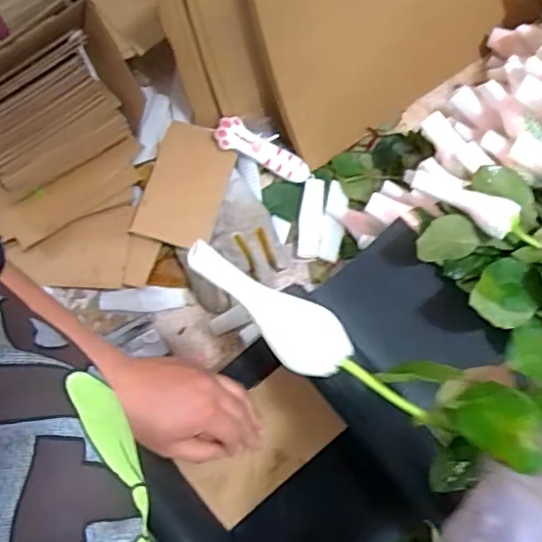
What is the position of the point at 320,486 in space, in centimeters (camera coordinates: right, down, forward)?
(4.4, 19.0, 50.7)

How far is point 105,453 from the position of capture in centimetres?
27.9

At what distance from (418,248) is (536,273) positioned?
0.320 ft

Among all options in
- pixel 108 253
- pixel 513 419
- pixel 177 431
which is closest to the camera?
pixel 513 419

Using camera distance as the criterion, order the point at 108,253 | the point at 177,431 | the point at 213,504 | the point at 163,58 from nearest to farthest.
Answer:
the point at 177,431 < the point at 213,504 < the point at 108,253 < the point at 163,58

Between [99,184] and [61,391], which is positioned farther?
[99,184]

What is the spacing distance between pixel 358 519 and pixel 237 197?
0.338 meters

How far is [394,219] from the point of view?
1.769 ft

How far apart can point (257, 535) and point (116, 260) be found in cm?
29.2

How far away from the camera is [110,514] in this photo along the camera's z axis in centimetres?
26.9

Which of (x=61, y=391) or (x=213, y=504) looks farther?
(x=213, y=504)

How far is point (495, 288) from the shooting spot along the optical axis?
0.474 meters

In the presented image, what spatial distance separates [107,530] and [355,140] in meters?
0.508

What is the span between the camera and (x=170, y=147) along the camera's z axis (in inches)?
24.48

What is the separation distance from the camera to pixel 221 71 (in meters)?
0.590

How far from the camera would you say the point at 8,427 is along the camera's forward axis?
243mm

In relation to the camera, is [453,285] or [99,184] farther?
[99,184]

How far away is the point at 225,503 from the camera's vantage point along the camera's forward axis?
0.501m

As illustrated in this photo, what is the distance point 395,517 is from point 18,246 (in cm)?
44.6

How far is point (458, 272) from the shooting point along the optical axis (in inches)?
19.93

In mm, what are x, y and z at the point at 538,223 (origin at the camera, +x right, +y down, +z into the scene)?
(234, -42, 502)

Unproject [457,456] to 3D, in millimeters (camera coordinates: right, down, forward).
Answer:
(96, 96, 296)

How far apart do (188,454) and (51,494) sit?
0.222 metres
